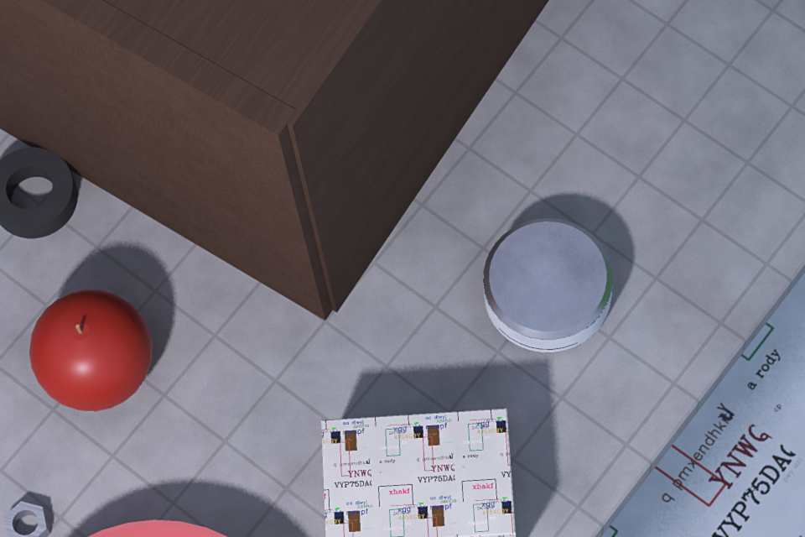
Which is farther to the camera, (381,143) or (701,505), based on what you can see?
(701,505)

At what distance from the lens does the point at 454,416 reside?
56.32 inches

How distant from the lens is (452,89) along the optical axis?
4.904 ft

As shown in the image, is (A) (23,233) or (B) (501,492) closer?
(B) (501,492)

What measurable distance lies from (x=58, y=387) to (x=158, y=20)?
297 millimetres

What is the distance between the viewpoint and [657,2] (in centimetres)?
159.5

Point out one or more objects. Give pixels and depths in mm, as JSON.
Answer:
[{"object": "nut", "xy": [23, 512], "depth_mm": 1478}]

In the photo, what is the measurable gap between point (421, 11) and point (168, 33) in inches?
6.41

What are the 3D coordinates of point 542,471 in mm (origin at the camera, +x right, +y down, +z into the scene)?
(91, 132, 1478)

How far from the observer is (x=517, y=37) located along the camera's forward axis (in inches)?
62.03

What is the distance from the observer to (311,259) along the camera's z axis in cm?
142.1

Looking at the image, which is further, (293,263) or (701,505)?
(701,505)

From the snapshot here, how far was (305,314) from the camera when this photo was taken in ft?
5.006

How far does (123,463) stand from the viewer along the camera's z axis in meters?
1.496

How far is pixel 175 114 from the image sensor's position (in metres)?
1.319

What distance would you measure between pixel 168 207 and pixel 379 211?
141 mm

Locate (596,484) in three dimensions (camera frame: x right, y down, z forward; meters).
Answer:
(0.126, 0.140, 1.473)

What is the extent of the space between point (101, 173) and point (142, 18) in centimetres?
27.5
